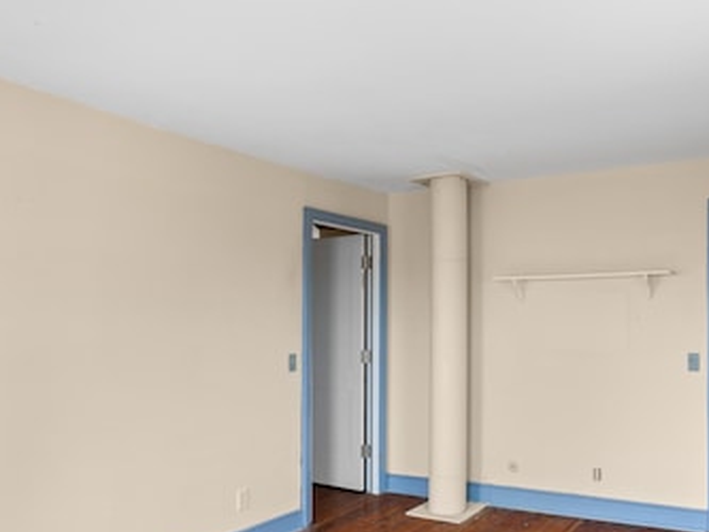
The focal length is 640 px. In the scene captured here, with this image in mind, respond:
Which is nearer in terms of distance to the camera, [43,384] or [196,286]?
[43,384]

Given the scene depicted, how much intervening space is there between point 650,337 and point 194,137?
2955 mm

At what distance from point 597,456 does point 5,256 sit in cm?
345

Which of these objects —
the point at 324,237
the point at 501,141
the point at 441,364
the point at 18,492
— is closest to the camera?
the point at 18,492

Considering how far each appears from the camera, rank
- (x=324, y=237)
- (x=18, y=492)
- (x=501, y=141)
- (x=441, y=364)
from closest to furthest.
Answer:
(x=18, y=492) → (x=501, y=141) → (x=441, y=364) → (x=324, y=237)

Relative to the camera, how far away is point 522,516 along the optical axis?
13.6 ft

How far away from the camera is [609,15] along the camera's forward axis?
83.0 inches

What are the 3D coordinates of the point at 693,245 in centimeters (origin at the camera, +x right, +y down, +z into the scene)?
(213, -13, 377)

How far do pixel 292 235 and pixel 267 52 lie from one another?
1.74 meters

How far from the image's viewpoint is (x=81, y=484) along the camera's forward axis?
120 inches

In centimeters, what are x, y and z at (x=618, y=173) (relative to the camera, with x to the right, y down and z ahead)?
(176, -62, 410)

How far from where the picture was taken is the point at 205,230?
372cm

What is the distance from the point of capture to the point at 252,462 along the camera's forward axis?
3.85 meters

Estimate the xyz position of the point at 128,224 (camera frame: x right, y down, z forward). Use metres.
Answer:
(-1.06, -0.18, 3.37)

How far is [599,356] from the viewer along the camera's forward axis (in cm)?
405

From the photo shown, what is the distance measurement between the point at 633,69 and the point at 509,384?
99.4 inches

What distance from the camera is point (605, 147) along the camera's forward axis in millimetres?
3636

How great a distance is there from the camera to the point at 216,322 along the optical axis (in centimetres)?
372

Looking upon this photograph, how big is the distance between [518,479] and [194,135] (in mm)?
3033

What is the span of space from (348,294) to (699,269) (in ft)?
8.50

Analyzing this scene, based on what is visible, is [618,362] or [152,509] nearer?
[152,509]

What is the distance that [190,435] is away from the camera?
11.6ft

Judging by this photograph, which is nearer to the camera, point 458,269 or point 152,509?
point 152,509
